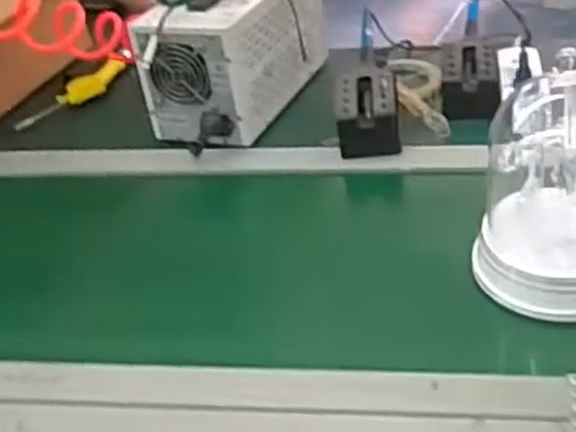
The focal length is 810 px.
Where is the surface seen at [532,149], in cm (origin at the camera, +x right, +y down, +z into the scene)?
(21.0, -5.7, 67.3)

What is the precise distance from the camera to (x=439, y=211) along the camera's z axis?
1048 mm

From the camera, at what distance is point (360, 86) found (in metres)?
0.906

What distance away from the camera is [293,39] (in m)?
1.015

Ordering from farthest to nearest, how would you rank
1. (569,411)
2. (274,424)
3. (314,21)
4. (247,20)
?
(314,21) > (247,20) > (274,424) > (569,411)

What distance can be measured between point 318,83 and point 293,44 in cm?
10.5

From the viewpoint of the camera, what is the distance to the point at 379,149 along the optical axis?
89.9 centimetres

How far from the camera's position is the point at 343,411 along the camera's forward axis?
25.35 inches

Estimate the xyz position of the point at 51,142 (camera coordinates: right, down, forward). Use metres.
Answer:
(-0.310, -0.100, 1.136)

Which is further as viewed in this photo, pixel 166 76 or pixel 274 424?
pixel 166 76

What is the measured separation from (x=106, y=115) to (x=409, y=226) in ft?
1.490

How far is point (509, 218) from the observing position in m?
0.673

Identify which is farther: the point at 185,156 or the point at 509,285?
the point at 185,156

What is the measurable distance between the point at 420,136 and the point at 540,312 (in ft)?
1.082

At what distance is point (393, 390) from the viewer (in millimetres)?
625

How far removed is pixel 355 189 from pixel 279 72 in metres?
0.180

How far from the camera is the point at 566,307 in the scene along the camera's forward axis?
0.656 meters

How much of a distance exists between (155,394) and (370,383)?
0.175m

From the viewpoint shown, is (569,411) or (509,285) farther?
(509,285)

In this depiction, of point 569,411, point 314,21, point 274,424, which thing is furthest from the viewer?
point 314,21

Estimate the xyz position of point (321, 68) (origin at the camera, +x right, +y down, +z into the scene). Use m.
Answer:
(0.048, -0.204, 1.110)

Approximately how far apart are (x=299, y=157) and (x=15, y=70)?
1.330 feet

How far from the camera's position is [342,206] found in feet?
3.597
